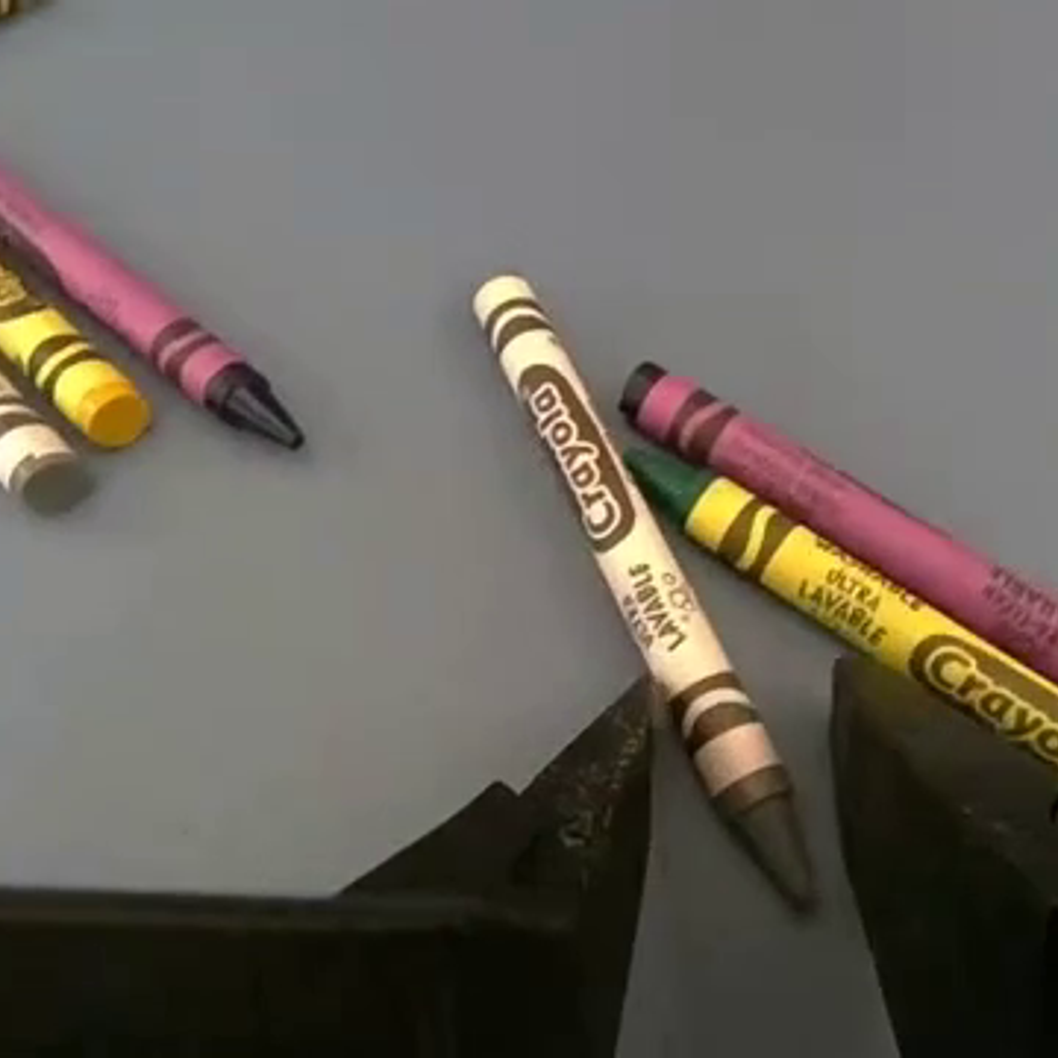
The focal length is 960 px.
> Is the purple crayon at (933, 577) neither right of the centre nor in the exact middle of the photo?
no
> For a viewer looking at a mirror reflection of this photo, which item sits on the left-hand side, the purple crayon at (933, 577) or the whitish crayon at (621, 527)?
the purple crayon
